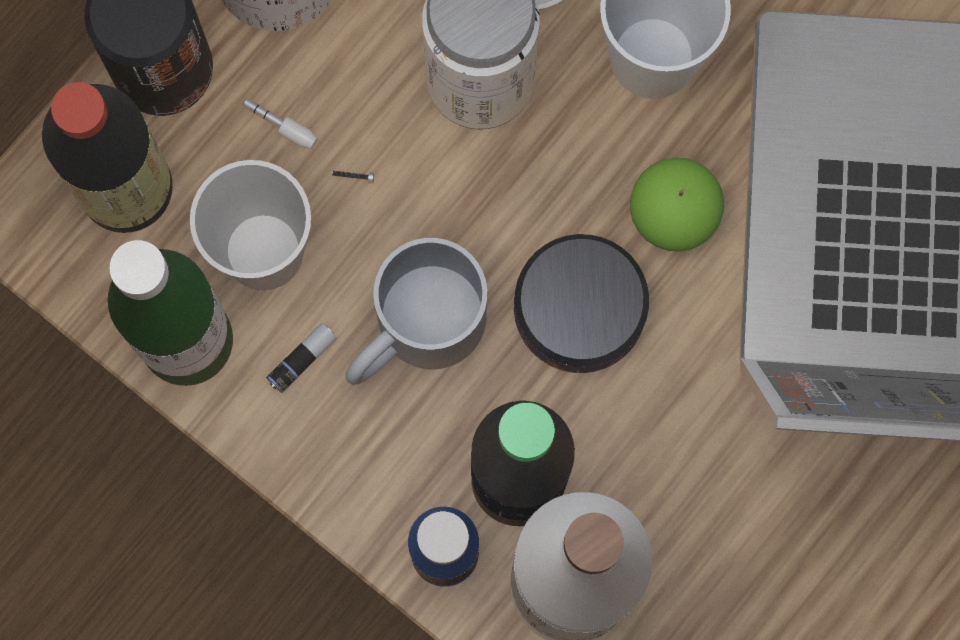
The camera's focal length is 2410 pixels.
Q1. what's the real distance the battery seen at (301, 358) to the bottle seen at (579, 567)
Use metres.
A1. 0.36m

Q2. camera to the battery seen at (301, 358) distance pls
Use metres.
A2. 1.53m

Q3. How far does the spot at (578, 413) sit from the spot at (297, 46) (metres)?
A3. 0.30m

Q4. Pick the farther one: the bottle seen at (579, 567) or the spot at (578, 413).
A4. The spot at (578, 413)

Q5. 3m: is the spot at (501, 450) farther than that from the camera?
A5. No

